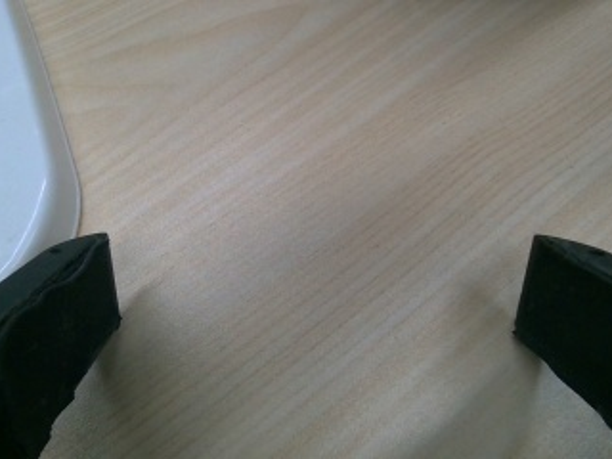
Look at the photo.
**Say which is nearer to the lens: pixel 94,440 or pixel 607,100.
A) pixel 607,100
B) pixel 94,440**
B) pixel 94,440

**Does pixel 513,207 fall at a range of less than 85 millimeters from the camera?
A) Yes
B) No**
B) No

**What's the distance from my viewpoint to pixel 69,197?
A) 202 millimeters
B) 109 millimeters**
B) 109 millimeters

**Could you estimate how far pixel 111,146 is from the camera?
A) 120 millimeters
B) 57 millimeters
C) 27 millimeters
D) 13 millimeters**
A) 120 millimeters

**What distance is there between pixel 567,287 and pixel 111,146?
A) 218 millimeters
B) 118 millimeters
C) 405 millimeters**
B) 118 millimeters

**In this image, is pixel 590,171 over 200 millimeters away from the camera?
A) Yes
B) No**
B) No

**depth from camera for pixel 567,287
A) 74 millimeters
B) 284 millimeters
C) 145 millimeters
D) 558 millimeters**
A) 74 millimeters

